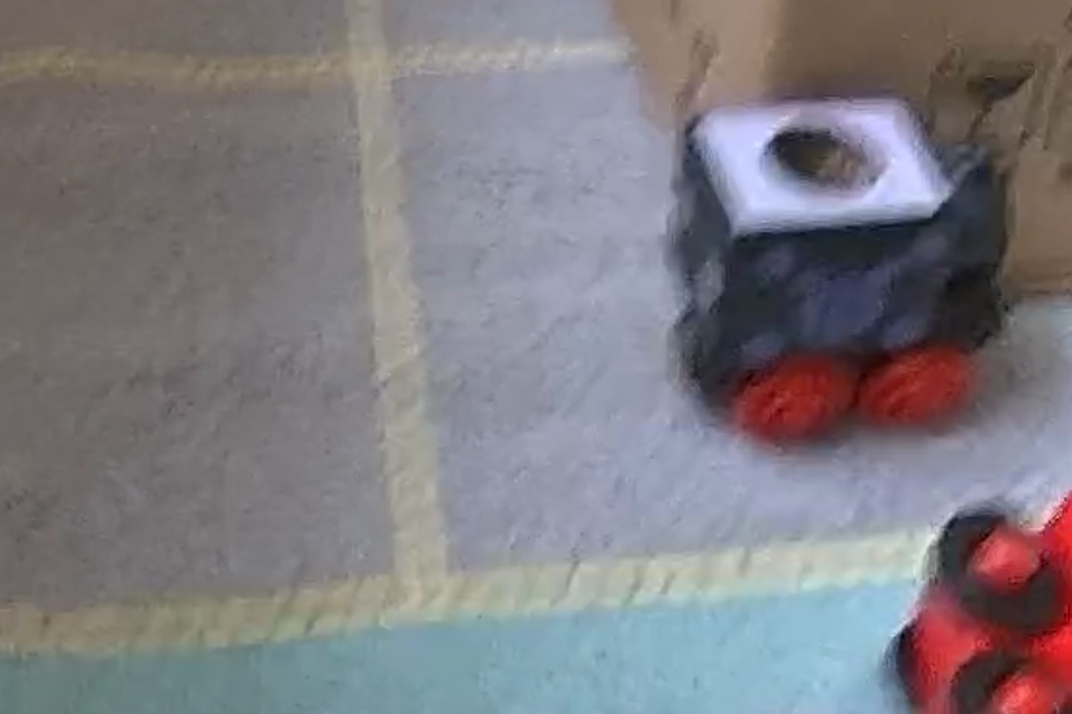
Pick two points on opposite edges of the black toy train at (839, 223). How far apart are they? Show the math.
Actual size ≈ 5.0 cm
Edges: (832, 100), (850, 415)
Apparent size = √((850 − 832)² + (415 − 100)²) = 316 px
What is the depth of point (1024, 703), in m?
0.166
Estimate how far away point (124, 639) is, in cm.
19.9
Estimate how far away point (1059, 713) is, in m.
0.165
